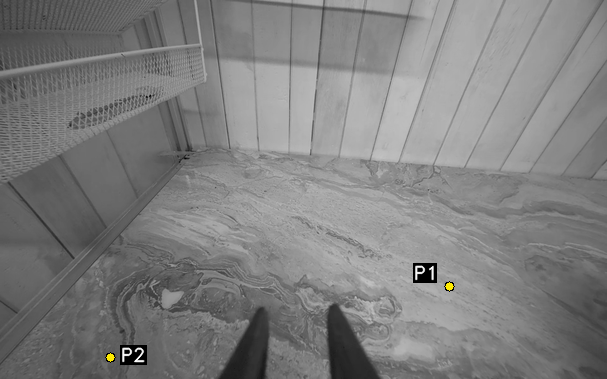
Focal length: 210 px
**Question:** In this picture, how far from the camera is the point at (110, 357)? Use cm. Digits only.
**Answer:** 17.3

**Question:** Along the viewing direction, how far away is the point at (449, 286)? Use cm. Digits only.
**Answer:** 23.5

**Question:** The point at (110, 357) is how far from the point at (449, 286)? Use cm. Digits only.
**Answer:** 32.7

